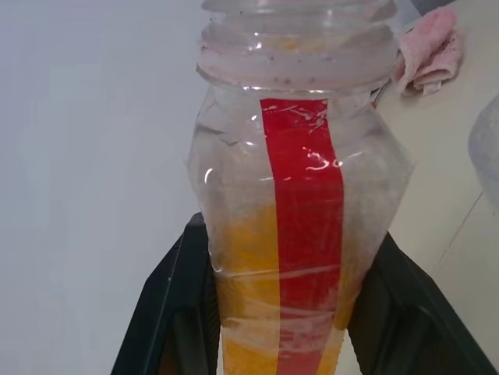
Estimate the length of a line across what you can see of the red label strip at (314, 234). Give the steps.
True span ~ 1.2 cm
Opposite edges: (278, 237), (342, 233)
Span in pixels = sqrt((342 - 278)**2 + (237 - 233)**2) = 64 px
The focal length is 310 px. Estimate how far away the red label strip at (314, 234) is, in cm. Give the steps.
Distance = focal length * true span / span in pixels = 310 * 1.2 / 64 = 5.8 cm
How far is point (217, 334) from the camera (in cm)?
7.1
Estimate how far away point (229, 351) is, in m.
0.078
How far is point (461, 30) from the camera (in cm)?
53.3
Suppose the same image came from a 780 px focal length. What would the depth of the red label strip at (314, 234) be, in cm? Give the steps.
Distance = focal length * true span / span in pixels = 780 * 1.2 / 64 = 14.6 cm
